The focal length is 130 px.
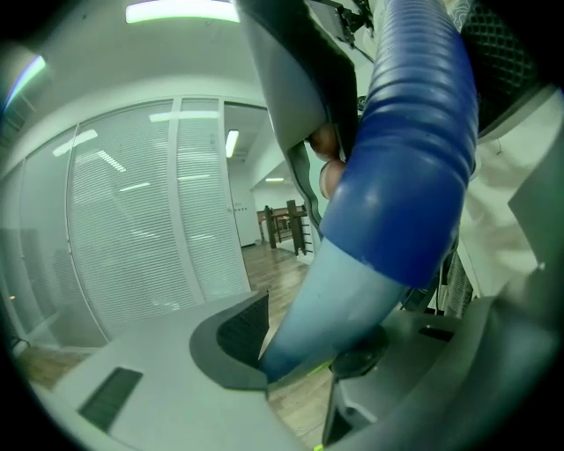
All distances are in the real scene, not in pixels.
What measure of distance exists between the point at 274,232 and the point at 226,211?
11.133 ft

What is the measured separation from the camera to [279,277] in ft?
7.602

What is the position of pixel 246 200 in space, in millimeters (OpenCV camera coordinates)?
(-1582, -1023, 5152)

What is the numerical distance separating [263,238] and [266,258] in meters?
2.082

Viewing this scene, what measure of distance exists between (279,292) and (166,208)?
1762 mm

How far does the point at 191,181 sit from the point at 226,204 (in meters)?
0.379

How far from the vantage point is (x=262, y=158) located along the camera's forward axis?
3821mm

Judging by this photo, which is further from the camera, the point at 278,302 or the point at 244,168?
the point at 244,168

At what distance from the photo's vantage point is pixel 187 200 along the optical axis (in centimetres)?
100.1

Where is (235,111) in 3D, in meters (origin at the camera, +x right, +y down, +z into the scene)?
(-1.217, -2.792, 2.527)

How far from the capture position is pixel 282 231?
4955 mm

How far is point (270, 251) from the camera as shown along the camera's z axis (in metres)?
4.138

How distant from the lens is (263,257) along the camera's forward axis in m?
3.684

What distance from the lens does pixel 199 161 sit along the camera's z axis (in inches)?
40.60

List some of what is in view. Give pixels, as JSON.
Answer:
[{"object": "pole", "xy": [334, 299]}]

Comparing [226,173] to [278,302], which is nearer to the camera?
[226,173]

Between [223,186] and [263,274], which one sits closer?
[223,186]

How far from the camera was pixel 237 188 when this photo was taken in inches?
194.68
